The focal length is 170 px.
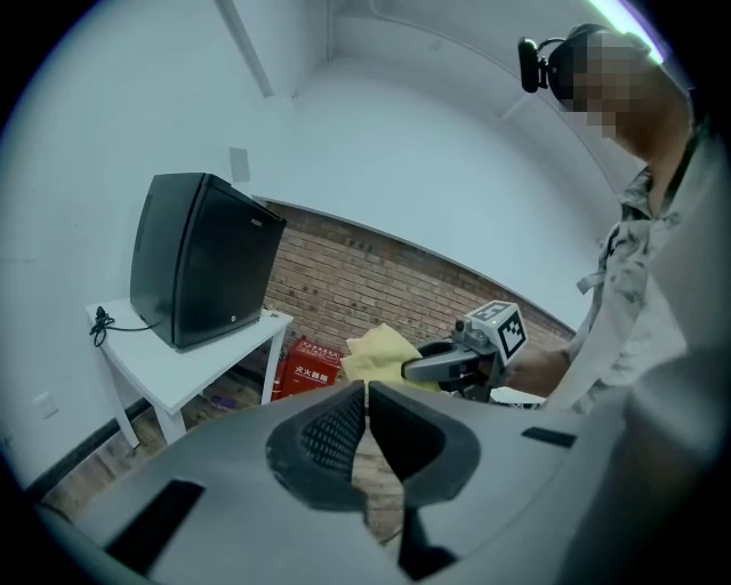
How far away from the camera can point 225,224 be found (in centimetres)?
39.1

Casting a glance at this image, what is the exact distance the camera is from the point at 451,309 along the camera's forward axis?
132.5 cm

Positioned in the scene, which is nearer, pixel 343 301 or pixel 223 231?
pixel 223 231

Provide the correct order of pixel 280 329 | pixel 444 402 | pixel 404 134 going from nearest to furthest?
pixel 444 402 → pixel 280 329 → pixel 404 134

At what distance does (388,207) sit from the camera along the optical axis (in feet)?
3.509

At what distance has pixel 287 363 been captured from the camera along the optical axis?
3.527ft

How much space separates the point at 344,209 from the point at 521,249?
1.528 meters

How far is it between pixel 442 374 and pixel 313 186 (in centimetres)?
123.0

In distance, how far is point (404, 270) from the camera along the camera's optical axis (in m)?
1.268

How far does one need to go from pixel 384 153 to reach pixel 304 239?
0.851 meters

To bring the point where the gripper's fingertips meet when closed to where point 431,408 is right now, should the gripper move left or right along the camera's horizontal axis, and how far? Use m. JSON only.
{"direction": "right", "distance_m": 0.021}

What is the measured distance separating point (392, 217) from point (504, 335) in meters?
1.042

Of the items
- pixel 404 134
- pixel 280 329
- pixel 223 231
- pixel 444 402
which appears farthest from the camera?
pixel 404 134

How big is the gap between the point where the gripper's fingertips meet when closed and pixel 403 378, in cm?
13.3

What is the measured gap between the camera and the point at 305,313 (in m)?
1.256

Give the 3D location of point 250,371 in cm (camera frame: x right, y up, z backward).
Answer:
(-103.0, -72.6, -130.5)

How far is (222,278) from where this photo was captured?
449mm

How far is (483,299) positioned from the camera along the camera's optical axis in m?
1.338

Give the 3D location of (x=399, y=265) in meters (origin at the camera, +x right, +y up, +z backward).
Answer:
(0.257, 0.195, -1.262)

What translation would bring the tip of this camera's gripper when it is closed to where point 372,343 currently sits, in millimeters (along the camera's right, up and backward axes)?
(2, -12, -102)

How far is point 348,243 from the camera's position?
4.027ft

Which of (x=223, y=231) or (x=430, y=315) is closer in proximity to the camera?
(x=223, y=231)

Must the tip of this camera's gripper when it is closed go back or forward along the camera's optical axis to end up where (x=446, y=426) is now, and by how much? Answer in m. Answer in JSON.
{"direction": "back", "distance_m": 0.059}

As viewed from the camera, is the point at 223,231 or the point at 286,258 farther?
the point at 286,258

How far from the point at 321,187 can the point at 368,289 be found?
2.568ft

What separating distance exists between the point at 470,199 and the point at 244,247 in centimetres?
145.8

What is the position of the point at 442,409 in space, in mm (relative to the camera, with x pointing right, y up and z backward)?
(34, -51, -62)
